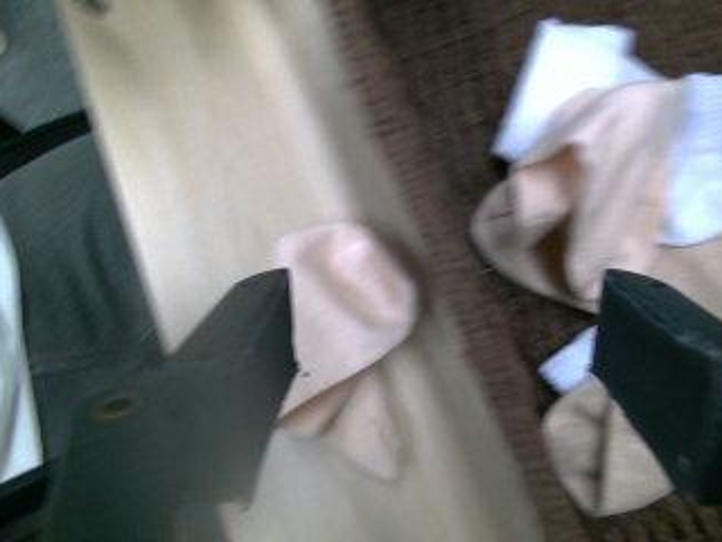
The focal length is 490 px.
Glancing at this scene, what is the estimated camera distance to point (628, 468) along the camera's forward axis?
0.203 m

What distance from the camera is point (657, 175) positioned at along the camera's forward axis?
0.221 m

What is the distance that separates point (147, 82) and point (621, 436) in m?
0.327

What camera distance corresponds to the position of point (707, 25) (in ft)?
0.808

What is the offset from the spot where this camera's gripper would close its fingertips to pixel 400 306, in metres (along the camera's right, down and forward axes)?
(0.003, 0.012, 0.150)

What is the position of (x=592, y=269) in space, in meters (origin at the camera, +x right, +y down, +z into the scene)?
(0.102, -0.001, 0.208)

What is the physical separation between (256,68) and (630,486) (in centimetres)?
29.6

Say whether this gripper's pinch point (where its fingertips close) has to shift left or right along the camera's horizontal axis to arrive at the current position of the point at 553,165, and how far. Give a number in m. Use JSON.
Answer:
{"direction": "right", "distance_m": 0.060}

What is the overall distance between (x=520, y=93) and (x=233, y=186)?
0.548ft

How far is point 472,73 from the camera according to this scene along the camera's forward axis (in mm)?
267

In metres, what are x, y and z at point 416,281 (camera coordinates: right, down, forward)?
(0.030, 0.005, 0.262)

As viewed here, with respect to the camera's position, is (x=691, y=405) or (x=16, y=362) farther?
(x=16, y=362)

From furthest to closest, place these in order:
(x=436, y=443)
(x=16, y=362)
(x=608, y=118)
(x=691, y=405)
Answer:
(x=16, y=362)
(x=436, y=443)
(x=608, y=118)
(x=691, y=405)

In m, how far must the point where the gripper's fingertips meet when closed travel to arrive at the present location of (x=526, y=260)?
0.143

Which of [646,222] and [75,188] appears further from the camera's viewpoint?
[75,188]

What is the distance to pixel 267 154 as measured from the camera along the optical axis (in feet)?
0.950

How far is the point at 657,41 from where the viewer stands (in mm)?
251

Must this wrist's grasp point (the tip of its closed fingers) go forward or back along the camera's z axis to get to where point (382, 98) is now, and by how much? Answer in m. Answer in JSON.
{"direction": "forward", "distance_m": 0.048}

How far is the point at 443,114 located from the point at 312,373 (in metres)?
0.158

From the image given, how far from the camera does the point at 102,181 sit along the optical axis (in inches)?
15.47

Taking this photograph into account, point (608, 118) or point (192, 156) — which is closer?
point (608, 118)

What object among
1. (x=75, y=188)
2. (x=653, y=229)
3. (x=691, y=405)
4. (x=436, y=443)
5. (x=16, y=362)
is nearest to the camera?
(x=691, y=405)

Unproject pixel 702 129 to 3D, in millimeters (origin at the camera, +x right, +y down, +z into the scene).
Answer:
(165, -68, 222)

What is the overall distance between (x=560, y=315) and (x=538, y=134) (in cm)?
9.1

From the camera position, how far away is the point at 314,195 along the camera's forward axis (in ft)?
0.919

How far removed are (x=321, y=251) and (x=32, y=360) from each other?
0.770 feet

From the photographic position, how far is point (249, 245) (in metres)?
0.283
